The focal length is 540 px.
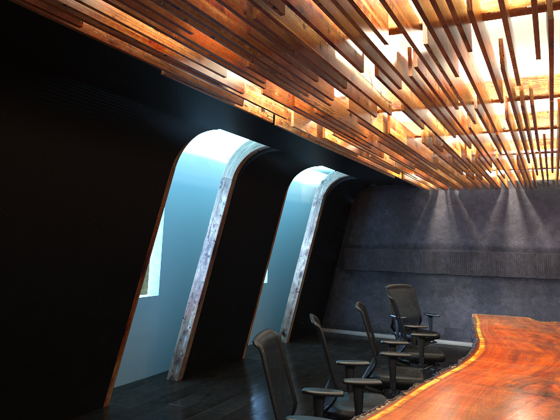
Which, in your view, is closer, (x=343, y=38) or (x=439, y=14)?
(x=439, y=14)

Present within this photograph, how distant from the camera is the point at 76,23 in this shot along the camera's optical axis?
266cm

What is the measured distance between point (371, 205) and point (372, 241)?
0.76 metres

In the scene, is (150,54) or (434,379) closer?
(150,54)

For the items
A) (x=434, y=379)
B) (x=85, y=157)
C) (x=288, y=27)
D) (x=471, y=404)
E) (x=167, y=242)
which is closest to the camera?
(x=288, y=27)

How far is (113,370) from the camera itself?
628 centimetres

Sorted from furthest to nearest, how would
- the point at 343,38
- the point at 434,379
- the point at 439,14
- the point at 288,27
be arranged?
the point at 434,379, the point at 343,38, the point at 288,27, the point at 439,14

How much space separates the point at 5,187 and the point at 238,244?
13.0ft

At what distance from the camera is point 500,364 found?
503 centimetres

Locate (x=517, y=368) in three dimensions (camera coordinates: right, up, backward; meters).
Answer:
(2.03, -1.34, -4.88)

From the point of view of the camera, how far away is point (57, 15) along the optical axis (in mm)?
2554

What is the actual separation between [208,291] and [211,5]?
5482 millimetres

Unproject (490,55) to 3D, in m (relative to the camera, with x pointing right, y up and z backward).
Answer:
(1.30, 0.95, -3.21)

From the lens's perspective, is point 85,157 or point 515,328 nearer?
point 85,157

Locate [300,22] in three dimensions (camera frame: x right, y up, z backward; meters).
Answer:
(0.11, 1.03, -2.83)

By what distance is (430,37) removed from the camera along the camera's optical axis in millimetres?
2932

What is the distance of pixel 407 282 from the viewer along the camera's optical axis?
36.7ft

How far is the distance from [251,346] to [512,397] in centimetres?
657

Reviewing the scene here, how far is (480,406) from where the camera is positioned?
147 inches

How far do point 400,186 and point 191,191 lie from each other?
4822mm

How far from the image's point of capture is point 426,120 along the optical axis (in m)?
4.82

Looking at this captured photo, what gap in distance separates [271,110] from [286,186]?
430 centimetres

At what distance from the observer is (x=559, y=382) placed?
4441 millimetres
